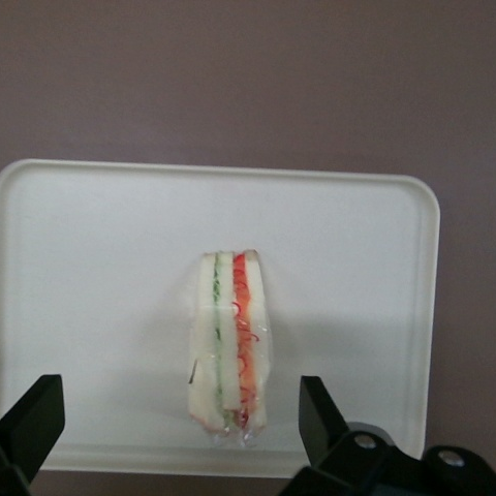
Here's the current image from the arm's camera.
- To aim at the tray @ (88, 258), where should the TCP go, across and up or down?
[1] 3.8 inches to the right and 0.7 inches up
[2] 3.8 inches to the left and 0.7 inches up
- 2
- What distance along the pointing axis separates the jaws from the tray @ (88, 258)?
[1] 10.3 inches
[2] 7.4 inches
- 2
- What is the fingertip distance to the sandwich @ (231, 341)?
[1] 4.9 inches
[2] 9.0 inches
- 1
